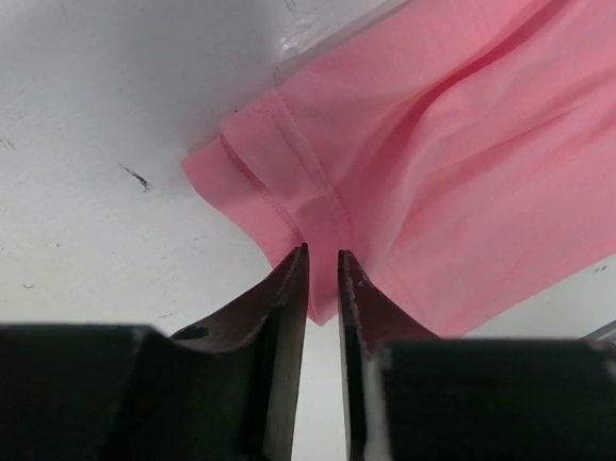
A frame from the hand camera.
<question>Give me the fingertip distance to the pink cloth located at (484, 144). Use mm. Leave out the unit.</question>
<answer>92</answer>
